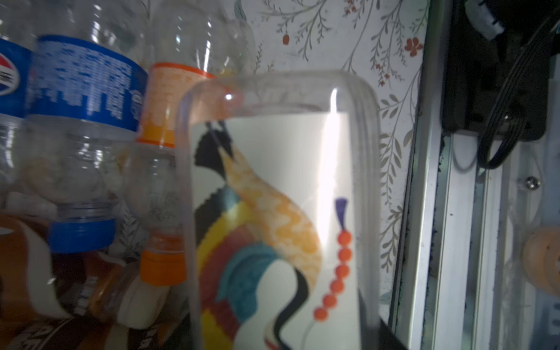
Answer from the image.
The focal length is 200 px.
Operator: Tell me the distance between pixel (483, 23) and pixel (46, 56). (in cm) Leave out the unit.
Robot: 28.5
Operator: which one is more distant pixel (483, 23) or pixel (215, 48)
Robot: pixel (483, 23)
Operator: Of pixel (130, 239) and pixel (136, 131), which lies nearer to the camera?
Robot: pixel (136, 131)
Operator: Pixel (445, 38) or pixel (46, 56), farther from camera?
Robot: pixel (445, 38)
Operator: How far is pixel (111, 327) from me, looking through this camera (cm)? Leave out the unit.
Robot: 12.6
Operator: Can you estimate how far pixel (445, 38) is from pixel (136, 131) (cm)? Leave out the unit.
Robot: 24.8
Operator: What is the true 3D distance from pixel (215, 48) to pixel (111, 327) (cm)? Leave out the unit.
Robot: 17.6
